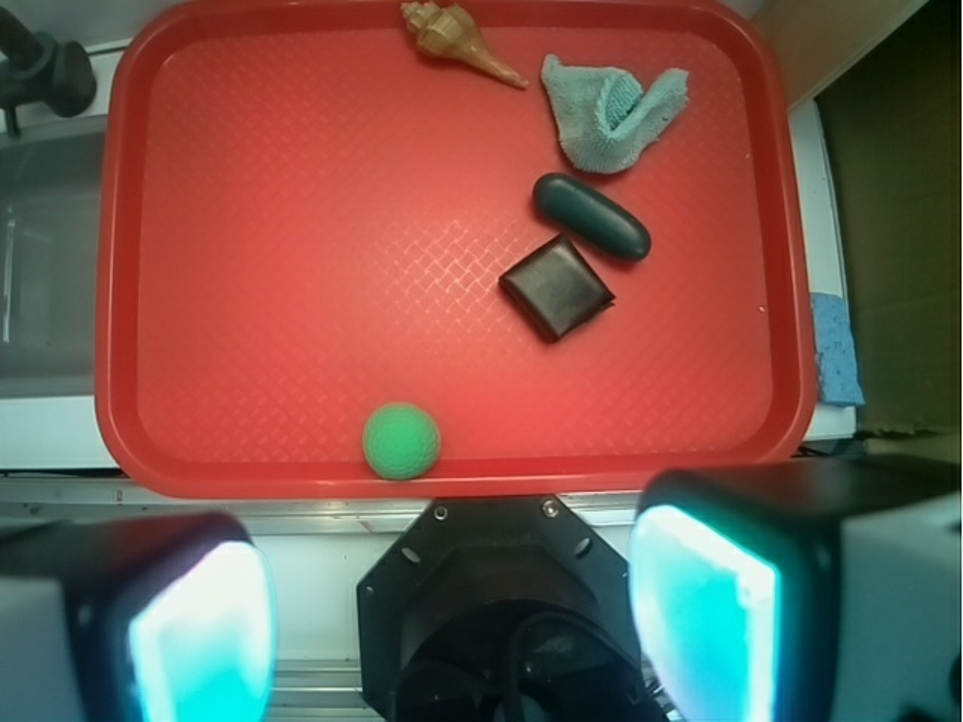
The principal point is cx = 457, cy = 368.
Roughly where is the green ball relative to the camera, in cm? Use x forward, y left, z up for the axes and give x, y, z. (24.8, 2.7, -3.7)
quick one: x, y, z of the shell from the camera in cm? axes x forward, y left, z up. (28.4, -0.2, 19.2)
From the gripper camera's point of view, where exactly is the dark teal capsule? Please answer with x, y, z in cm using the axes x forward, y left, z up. (27.1, -7.4, 8.5)
